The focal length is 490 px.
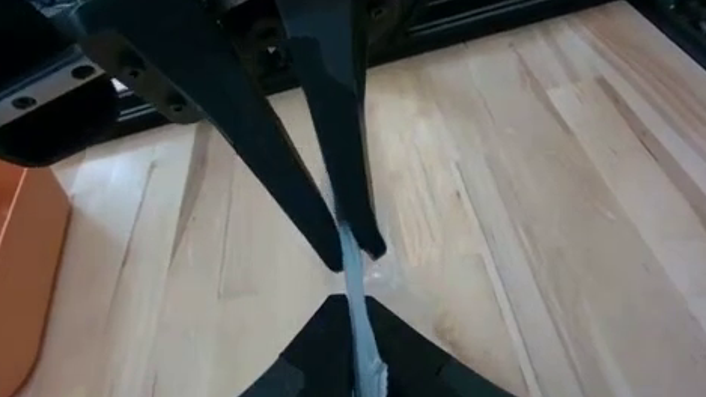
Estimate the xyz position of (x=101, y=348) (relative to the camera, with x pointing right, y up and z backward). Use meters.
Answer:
(-0.184, -0.109, -0.334)

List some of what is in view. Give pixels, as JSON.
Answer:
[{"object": "thin film", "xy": [357, 316]}]

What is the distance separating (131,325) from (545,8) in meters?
0.469

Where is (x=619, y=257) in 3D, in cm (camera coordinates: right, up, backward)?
(15.7, -3.6, -30.2)

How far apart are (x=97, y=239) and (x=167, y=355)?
0.163 m

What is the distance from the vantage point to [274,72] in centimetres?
50.1

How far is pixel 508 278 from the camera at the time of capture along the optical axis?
30.7 cm

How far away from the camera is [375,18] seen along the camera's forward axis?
0.144m

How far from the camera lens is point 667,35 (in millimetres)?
441

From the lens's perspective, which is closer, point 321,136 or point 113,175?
point 321,136

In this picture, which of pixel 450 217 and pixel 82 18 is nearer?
pixel 82 18

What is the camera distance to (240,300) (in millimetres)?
340

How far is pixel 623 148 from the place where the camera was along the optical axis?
0.363 meters

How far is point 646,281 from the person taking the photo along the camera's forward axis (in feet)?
0.945

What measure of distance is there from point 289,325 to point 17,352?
19.7 centimetres

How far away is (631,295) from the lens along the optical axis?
0.934 ft

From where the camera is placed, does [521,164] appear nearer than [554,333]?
No

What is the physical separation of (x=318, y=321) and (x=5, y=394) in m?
0.342
